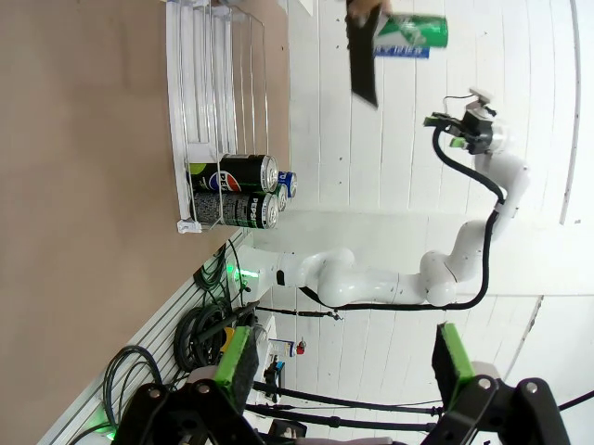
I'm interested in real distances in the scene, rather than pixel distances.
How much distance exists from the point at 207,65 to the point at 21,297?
0.46 m

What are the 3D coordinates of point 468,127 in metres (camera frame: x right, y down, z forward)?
(0.397, -0.228, 0.686)

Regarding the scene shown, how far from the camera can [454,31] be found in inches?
60.10

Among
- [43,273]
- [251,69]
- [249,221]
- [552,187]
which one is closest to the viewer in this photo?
[43,273]

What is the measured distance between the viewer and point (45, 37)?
0.22 metres

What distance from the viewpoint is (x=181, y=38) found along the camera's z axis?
0.43 meters

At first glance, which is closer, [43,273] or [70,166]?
[43,273]

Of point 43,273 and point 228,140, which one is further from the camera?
point 228,140

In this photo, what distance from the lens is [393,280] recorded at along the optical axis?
98.7cm

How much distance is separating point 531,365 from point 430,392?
2.869 ft

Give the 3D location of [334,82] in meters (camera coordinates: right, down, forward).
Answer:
(0.218, -0.831, 1.811)

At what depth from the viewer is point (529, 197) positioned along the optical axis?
5.616ft

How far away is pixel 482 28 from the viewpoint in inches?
57.94

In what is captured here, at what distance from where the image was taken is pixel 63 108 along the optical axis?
0.27 metres

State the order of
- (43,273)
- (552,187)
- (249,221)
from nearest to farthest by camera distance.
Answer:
(43,273), (249,221), (552,187)

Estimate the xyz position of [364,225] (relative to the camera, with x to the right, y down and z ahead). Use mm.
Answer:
(405, -1, 1989)

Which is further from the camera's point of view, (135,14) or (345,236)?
(345,236)

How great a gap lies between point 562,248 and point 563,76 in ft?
3.64

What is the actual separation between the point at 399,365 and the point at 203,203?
226.7 centimetres

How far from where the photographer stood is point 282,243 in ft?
7.02

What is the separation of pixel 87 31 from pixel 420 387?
2793 millimetres

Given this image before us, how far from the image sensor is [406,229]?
1928 mm

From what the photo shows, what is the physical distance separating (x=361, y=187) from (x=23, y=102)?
1.87 m
